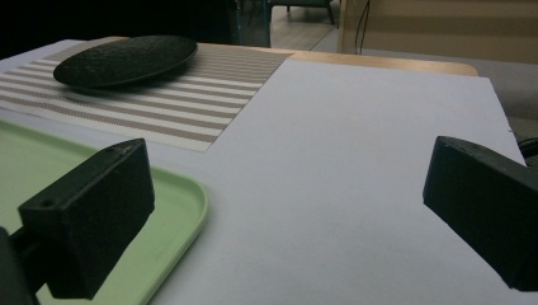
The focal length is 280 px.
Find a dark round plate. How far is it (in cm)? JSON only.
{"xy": [127, 59], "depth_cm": 45.5}
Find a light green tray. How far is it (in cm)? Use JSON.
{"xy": [165, 234], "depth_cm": 18.7}
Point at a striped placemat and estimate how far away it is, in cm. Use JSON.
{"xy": [190, 108], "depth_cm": 33.0}
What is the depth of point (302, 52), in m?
0.511
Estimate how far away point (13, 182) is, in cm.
24.0
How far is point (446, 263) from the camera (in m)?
0.161
